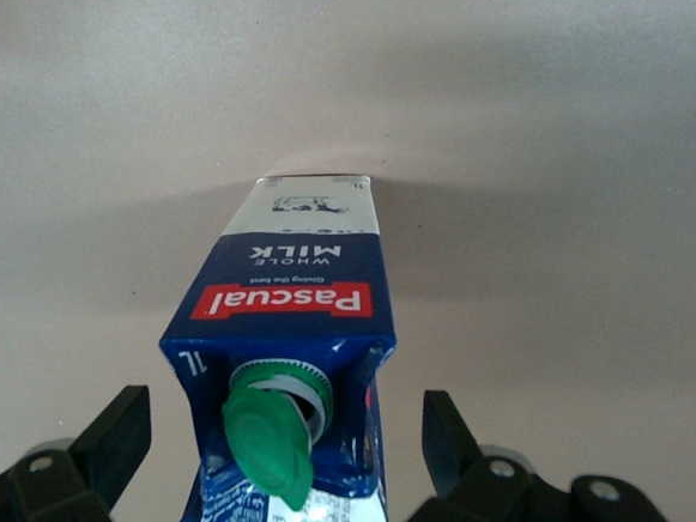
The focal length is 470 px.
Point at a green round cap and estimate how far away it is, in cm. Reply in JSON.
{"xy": [268, 438], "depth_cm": 12.1}
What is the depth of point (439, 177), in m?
0.305
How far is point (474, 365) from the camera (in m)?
0.358
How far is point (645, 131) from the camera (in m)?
0.288
